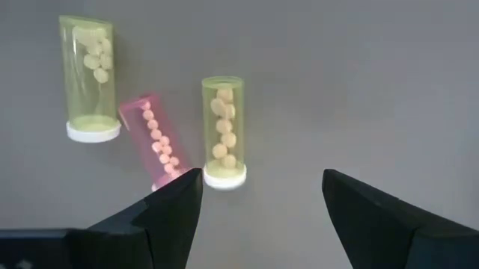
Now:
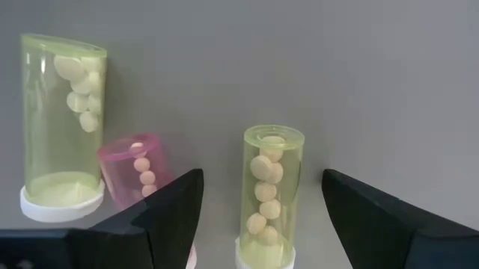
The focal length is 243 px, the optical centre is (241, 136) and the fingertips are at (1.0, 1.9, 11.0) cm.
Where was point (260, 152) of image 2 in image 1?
[216, 95]
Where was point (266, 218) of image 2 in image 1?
[226, 147]
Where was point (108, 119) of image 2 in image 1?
[116, 74]
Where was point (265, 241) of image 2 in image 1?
[226, 165]
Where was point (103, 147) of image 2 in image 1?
[118, 97]
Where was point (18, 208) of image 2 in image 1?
[65, 133]
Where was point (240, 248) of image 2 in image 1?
[208, 169]
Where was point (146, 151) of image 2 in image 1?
[149, 103]
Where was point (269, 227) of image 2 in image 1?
[229, 155]
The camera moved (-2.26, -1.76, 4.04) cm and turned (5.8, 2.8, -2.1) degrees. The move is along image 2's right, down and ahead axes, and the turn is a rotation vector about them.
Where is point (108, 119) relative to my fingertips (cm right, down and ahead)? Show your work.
In image 1: (116, 74)
Lens distortion: small
Without the rotation = (116, 74) rotated by (-5.8, -2.8, 2.1) degrees = (105, 94)
Shift in y = 94 - 119 = -25 px
Pixels from centre = 94 - 136 = -42 px
Depth = (focal length * move down - pixels from centre * move ahead) / shift = (243 * (-1.76) - (-42) * 4.04) / (-25) = (-427.68 - (-169.68)) / (-25) = -258 / (-25) = 10.3 cm
Right of the camera = (x - centre x) * depth / focal length = (108 - 241) * 10.3 / 243 = -5.6 cm
Down from the camera = (y - centre y) * depth / focal length = (119 - 136) * 10.3 / 243 = -0.7 cm
From the fingertips = (right, down, depth) - fingertips = (-5.6, -0.7, 10.3) - (1.0, 1.9, 11.0) = (-6.6, -2.6, -0.7) cm
Between the fingers? no
